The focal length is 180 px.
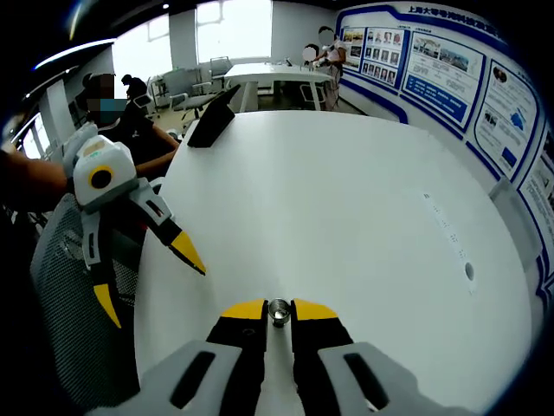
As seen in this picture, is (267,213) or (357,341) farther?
(267,213)

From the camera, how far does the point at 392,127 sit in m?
0.593

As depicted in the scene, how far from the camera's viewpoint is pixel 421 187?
13.85 inches

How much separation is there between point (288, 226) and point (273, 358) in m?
0.181

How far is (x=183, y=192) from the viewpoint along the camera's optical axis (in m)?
0.308

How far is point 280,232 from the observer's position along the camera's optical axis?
0.857ft

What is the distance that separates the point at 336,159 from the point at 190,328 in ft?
1.365

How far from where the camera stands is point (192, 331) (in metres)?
0.165

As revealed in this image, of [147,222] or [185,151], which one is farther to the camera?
[185,151]

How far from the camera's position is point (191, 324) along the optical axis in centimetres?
17.1

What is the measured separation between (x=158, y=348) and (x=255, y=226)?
8.90 inches

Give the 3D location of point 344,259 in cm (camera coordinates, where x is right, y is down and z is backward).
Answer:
(8.9, 6.3, -23.6)

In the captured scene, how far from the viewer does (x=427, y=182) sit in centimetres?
36.9

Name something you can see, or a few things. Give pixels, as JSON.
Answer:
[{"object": "mesh chair", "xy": [61, 287]}]

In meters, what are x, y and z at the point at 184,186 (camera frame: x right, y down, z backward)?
(-0.186, -0.053, -0.319)

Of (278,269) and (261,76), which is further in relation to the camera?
(261,76)

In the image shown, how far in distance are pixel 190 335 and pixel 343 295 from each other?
0.194 m

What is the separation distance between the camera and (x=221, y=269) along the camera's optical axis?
22.1 cm
